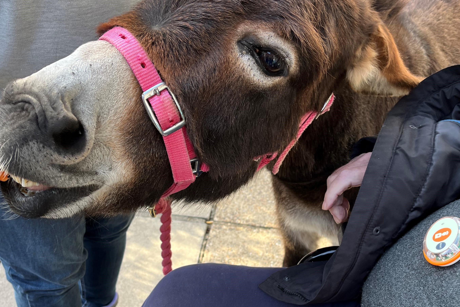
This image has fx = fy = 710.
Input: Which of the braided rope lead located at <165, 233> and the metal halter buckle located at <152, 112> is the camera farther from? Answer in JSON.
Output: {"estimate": "braided rope lead"}
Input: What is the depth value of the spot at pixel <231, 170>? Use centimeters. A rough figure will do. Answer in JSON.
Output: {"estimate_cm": 103}
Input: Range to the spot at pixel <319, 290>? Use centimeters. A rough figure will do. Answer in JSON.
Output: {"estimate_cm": 101}
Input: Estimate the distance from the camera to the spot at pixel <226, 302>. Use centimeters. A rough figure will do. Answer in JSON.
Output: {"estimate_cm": 107}
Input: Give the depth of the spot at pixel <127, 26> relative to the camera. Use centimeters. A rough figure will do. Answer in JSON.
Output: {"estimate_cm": 96}
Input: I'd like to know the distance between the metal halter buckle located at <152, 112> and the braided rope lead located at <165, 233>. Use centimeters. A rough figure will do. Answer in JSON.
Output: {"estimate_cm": 38}
